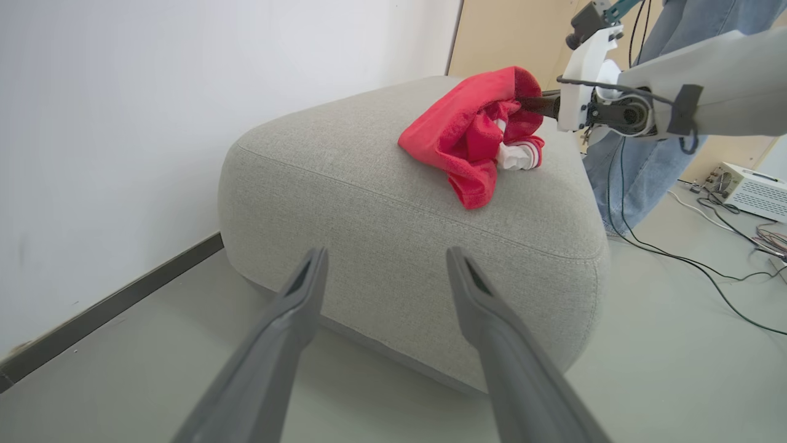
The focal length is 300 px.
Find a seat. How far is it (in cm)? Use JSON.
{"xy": [399, 203], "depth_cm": 35.9}
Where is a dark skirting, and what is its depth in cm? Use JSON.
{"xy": [111, 307], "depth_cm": 54.4}
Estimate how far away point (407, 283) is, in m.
0.373
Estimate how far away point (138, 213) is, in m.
0.538
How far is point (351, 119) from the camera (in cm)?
48.0
